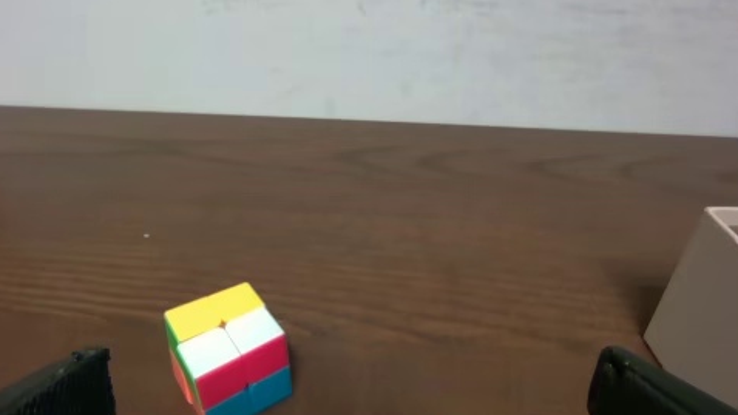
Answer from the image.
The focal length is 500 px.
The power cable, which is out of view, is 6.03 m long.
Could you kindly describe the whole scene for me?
A small multicoloured puzzle cube sits on a dark brown wood-grain surface, towards the lower left. A pale, box-like object is partly visible at the right edge, and a whitish wall-like area runs across the top. Two black gripper tips show at the bottom corners.
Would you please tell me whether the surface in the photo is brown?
Yes, it's brown.
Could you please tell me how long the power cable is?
The power cable is 6.03 m long.
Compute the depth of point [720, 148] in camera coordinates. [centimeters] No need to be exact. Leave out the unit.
59
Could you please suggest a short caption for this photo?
Puzzle cube on a wooden table
